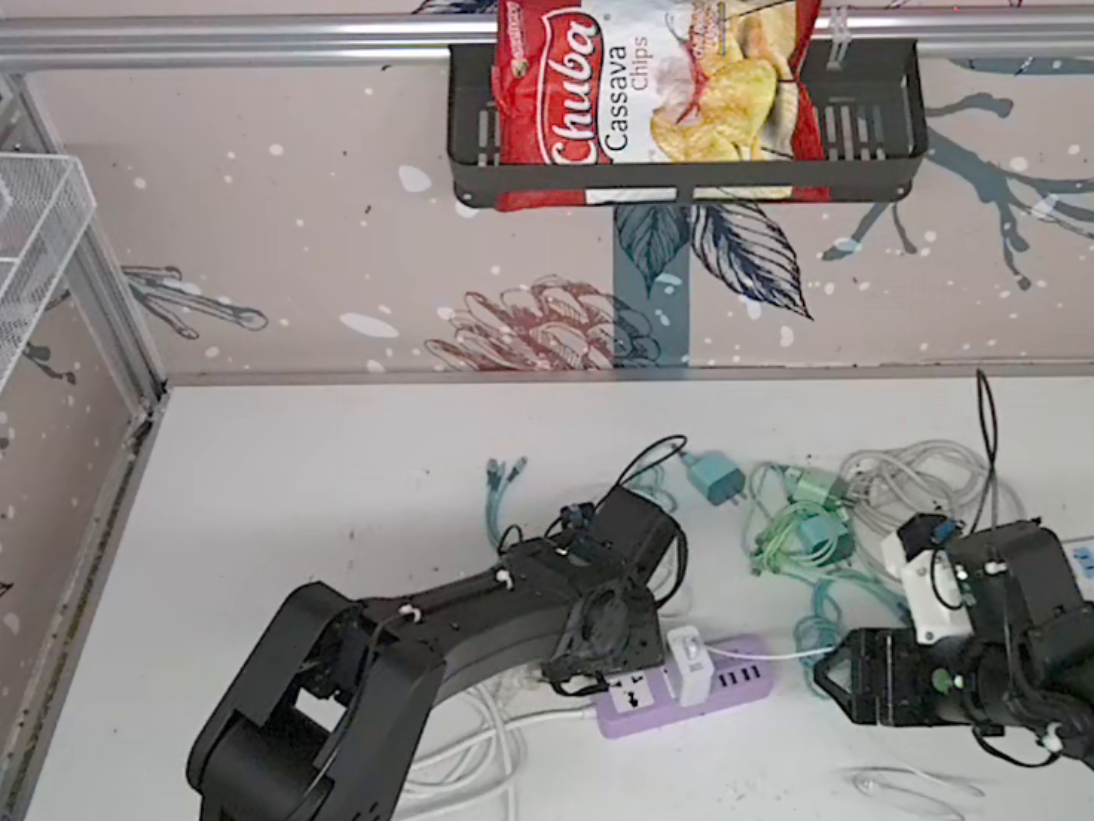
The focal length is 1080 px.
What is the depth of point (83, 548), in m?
1.163
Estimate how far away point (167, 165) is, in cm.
109.8
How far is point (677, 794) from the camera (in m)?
0.932
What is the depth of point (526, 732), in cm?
95.1
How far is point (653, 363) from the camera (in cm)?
128.4
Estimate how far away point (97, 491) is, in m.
1.202
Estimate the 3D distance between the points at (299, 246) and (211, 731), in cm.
71.9
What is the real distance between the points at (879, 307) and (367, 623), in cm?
84.9
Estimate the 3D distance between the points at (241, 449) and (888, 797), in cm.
76.9
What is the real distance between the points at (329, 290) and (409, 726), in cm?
78.6
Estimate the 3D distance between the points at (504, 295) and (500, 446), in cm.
17.5
